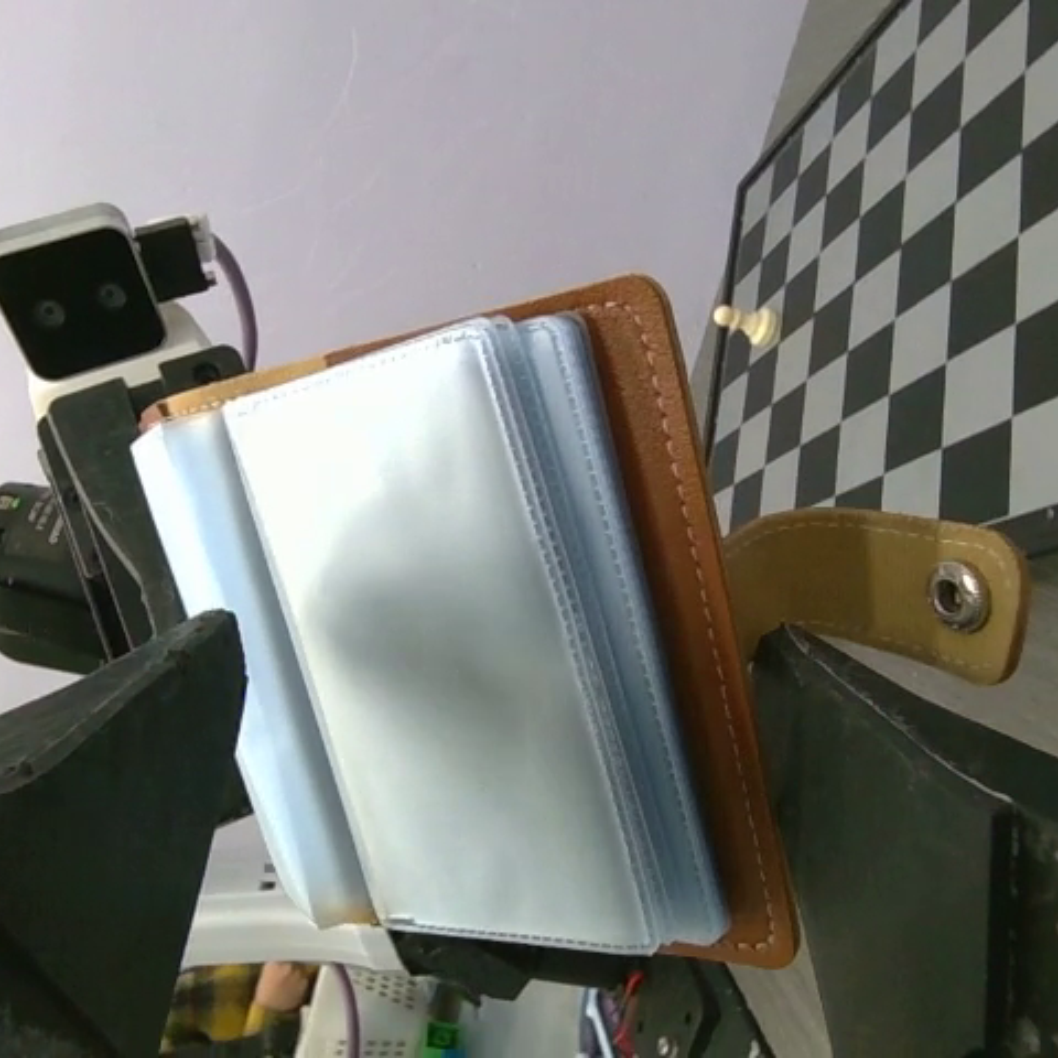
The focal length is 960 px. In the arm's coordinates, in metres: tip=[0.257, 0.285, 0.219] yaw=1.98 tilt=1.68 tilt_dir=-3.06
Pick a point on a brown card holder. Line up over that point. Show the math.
Brown card holder: at (832, 571)
Spot straight below the gripper: (497, 639)
Gap right in the picture ≈ 0.030 m
Gap up in the picture ≈ -0.002 m
Picture right, in the arm's axes = (cos(yaw), sin(yaw)) = (cos(1.98), sin(1.98)) = (-0.398, 0.917)
Picture up, in the arm's axes = (-sin(yaw), cos(yaw)) = (-0.917, -0.398)
Move = gap right * picture right + gap up * picture up = 0.030 * (-0.398, 0.917) + (-0.002) * (-0.917, -0.398) = (-0.010, 0.028) m
Goal = tip + move = (0.257, 0.285) + (-0.010, 0.028) = (0.247, 0.313) m
Distance to move = sqrt((-0.010)^2 + 0.028^2) = 0.030 m
Lined up already (within 0.02 m)? 0.030 >= 0.02, so no
